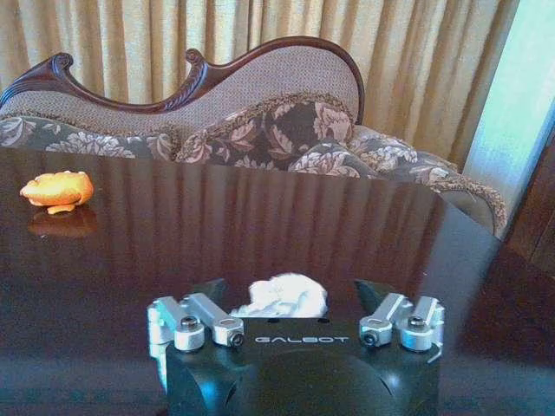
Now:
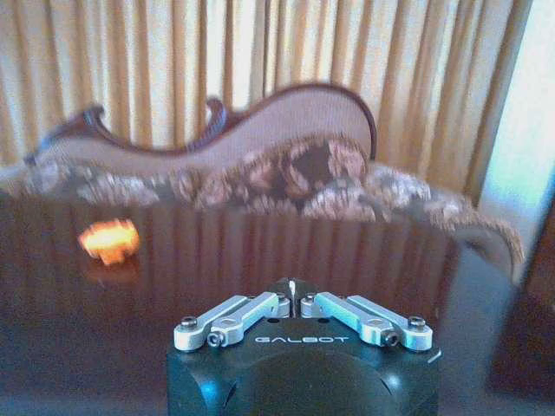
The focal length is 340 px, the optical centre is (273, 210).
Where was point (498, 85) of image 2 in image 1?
[491, 48]
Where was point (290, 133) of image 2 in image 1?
[275, 91]
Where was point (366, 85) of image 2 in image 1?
[356, 42]
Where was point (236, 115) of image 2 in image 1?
[217, 69]
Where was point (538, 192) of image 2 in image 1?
[523, 160]
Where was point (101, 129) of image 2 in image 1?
[71, 81]
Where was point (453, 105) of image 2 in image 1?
[445, 68]
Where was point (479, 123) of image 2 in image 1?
[469, 88]
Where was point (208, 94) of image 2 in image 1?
[188, 47]
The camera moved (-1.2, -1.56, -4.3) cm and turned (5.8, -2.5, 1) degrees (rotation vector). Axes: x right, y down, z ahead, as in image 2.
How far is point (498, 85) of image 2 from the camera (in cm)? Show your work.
In image 1: (491, 48)
Lens distortion: small
Corrected for the turn = (491, 48) rotated by (-5.8, 2.5, -1) degrees = (500, 81)
Shift in y = 81 - 85 = -4 px, too small to triangulate
Depth ≈ 214.2 cm
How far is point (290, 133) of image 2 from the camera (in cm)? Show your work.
In image 1: (275, 91)
Lens distortion: small
Corrected for the turn = (275, 91) rotated by (-5.8, 2.5, -1) degrees = (288, 128)
Shift in y = 128 - 133 = -5 px, too small to triangulate
Depth ≈ 158.8 cm
